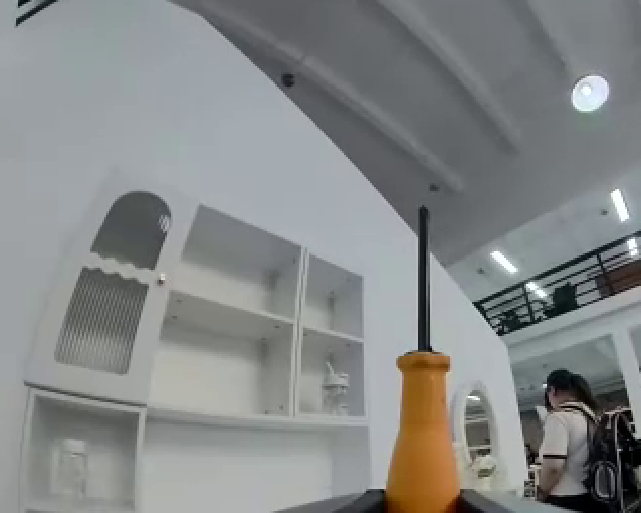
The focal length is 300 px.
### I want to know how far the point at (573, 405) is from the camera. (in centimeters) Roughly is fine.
94 centimeters

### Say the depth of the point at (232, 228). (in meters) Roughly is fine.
1.09 meters

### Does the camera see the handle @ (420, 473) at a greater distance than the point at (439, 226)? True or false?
false

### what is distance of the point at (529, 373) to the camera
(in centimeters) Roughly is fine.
440 centimeters

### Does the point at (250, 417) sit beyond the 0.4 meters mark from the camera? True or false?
true

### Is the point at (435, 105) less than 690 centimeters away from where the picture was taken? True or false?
true

